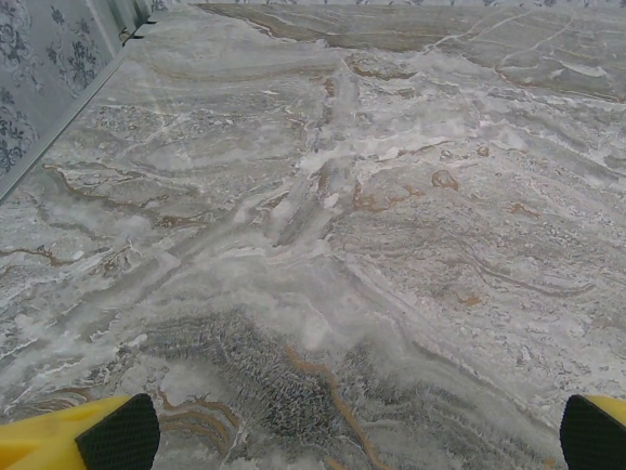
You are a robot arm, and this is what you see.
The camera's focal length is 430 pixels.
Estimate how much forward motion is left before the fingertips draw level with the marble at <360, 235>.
12.3 centimeters
